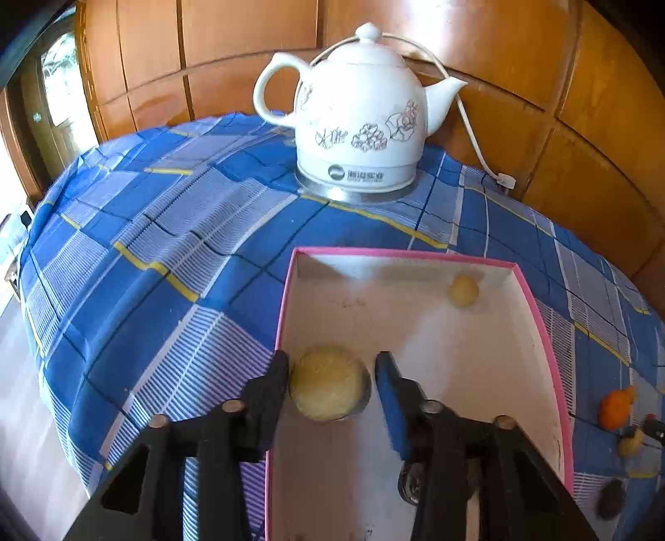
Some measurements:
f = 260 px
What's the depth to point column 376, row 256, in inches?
The depth of point column 376, row 256 is 7.0 inches.
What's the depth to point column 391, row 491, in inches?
The depth of point column 391, row 491 is 4.2 inches.
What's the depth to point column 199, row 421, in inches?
The depth of point column 199, row 421 is 2.6 inches.
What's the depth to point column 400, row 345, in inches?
The depth of point column 400, row 345 is 6.4 inches.
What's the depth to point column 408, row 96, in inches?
The depth of point column 408, row 96 is 7.1 inches.
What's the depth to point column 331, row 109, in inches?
The depth of point column 331, row 109 is 7.5 inches.
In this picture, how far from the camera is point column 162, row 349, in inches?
Point column 162, row 349 sits 6.1 inches from the camera.
